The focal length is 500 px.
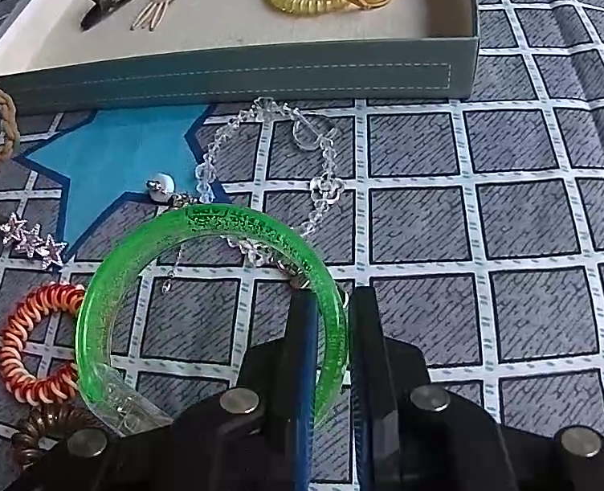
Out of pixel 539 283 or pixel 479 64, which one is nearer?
pixel 539 283

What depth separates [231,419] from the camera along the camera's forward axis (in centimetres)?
7.4

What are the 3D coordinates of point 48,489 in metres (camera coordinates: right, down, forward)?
(-0.036, 0.036, 0.058)

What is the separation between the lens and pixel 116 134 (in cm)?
23.8

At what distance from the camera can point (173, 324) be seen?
0.183 m

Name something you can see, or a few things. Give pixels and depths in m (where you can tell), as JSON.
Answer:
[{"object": "clear bead chain", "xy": [261, 146]}, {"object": "star hairpin", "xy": [27, 239], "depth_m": 0.214}, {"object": "green bangle", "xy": [181, 266]}, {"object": "brown coil", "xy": [44, 430], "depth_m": 0.161}, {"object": "orange coil tie", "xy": [40, 341]}]

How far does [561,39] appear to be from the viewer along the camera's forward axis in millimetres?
218

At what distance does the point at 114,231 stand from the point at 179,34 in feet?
0.424

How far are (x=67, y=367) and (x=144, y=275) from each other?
0.165 feet

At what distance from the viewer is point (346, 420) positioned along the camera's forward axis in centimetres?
15.6

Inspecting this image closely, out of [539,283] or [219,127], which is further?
[219,127]

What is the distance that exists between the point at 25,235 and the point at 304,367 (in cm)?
18.6

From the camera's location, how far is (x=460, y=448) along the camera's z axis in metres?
0.064

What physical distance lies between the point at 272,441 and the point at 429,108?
0.576 feet

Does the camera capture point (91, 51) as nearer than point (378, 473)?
No

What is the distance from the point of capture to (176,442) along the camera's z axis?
0.068 m

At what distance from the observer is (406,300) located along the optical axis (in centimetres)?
17.1

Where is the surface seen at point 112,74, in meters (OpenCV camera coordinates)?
(-0.095, -0.081, 0.220)
